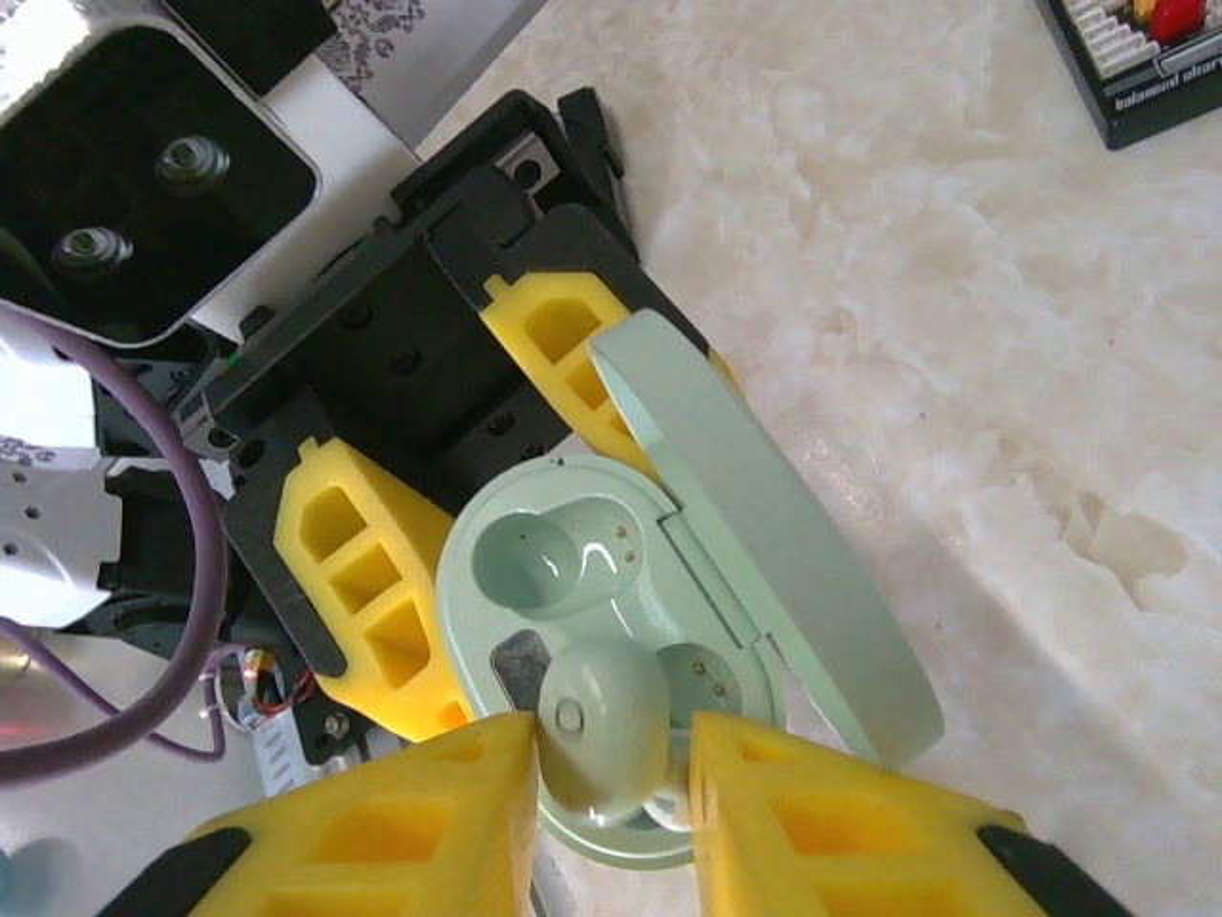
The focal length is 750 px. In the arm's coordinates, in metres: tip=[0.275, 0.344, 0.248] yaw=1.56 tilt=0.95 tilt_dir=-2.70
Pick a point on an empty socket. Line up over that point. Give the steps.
Empty socket: pixel (537, 562)
Going straight down, the gripper lands at: (616, 750)
Gap right in the picture ~ -0.016 m
Gap up in the picture ~ 0.027 m
Picture right, in the arm's axes = (cos(yaw), sin(yaw)) = (cos(1.56), sin(1.56)) = (0.011, 1.000)
Picture up, in the arm's axes = (-sin(yaw), cos(yaw)) = (-1.000, 0.011)
Move = gap right * picture right + gap up * picture up = -0.016 * (0.011, 1.000) + 0.027 * (-1.000, 0.011) = (-0.027, -0.016) m
Target = tip + move = (0.275, 0.344) + (-0.027, -0.016) = (0.248, 0.328) m
Length of the move = sqrt((-0.027)**2 + (-0.016)**2) = 0.031 m
Lined up already (within 0.02 m)? 0.031 >= 0.02, so no
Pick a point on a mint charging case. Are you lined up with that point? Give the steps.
Mint charging case: pixel (487, 633)
Going straight down, the gripper lands at: (616, 750)
Gap right in the picture ~ -0.020 m
Gap up in the picture ~ 0.016 m
Picture right, in the arm's axes = (cos(yaw), sin(yaw)) = (cos(1.56), sin(1.56)) = (0.011, 1.000)
Picture up, in the arm's axes = (-sin(yaw), cos(yaw)) = (-1.000, 0.011)
Move = gap right * picture right + gap up * picture up = -0.020 * (0.011, 1.000) + 0.016 * (-1.000, 0.011) = (-0.016, -0.020) m
Target = tip + move = (0.275, 0.344) + (-0.016, -0.020) = (0.259, 0.324) m
Length of the move = sqrt((-0.016)**2 + (-0.020)**2) = 0.026 m
Lined up (within 0.02 m)? 0.026 >= 0.02, so no
